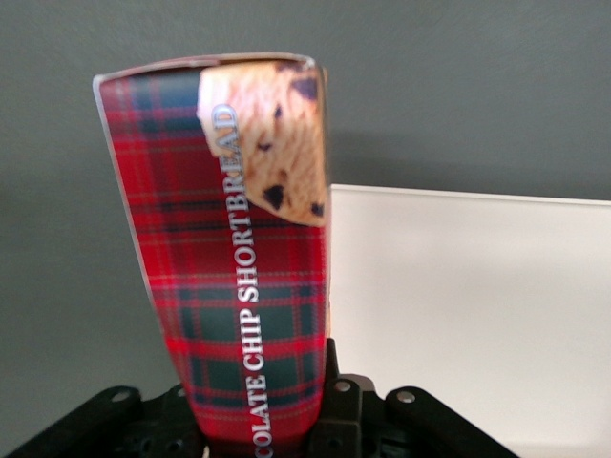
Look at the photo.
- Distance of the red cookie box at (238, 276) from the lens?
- 7.2 cm
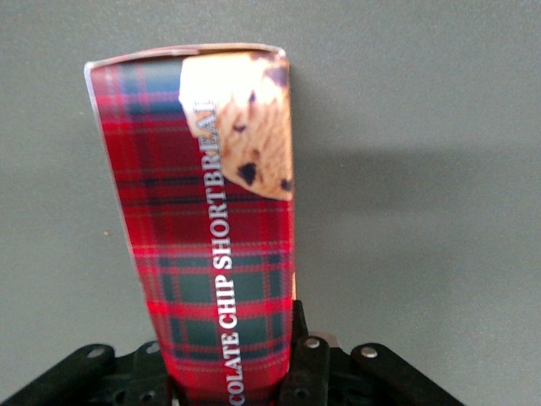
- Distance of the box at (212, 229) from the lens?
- 7.8 cm
